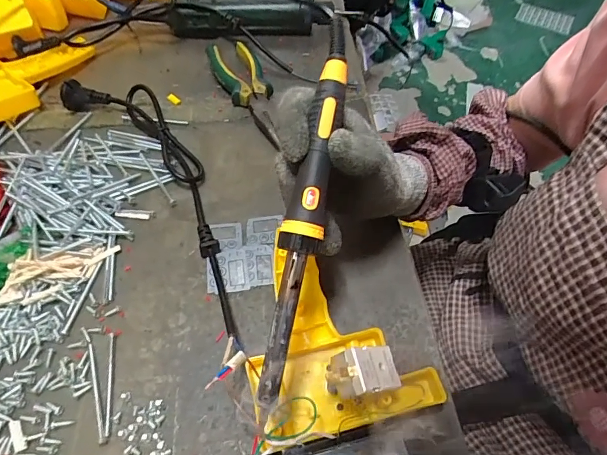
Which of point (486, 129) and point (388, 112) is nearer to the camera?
point (486, 129)

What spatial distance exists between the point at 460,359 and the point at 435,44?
1.547 metres

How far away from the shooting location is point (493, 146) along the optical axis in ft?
1.326

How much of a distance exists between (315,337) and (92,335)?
172mm

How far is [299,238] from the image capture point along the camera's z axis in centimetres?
22.3

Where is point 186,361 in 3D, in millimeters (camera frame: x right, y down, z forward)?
(-88, 101, 305)

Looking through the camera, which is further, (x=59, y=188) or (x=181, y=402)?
(x=59, y=188)

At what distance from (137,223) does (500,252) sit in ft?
1.085

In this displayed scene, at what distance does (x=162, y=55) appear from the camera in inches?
19.93

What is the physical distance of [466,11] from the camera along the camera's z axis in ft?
5.657

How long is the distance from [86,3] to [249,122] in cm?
29.9

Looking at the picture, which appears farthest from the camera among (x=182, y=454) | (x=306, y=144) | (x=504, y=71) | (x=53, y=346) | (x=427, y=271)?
(x=504, y=71)

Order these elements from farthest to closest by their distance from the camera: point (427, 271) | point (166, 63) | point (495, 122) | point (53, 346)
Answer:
point (427, 271) > point (166, 63) > point (495, 122) > point (53, 346)

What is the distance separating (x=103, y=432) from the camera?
0.905 feet

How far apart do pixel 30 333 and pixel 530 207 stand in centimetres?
40.7

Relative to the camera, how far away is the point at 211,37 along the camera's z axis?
52.3 centimetres

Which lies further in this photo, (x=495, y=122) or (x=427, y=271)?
(x=427, y=271)

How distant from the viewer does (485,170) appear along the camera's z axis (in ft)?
1.313

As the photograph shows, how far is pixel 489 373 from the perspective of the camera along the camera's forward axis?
0.395 m

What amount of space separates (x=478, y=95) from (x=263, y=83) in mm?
235

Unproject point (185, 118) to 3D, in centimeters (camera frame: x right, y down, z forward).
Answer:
(-12.9, -11.9, 44.3)

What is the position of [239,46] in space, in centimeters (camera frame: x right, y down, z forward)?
(-7.9, -22.2, 49.7)

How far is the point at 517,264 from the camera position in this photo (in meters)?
0.333
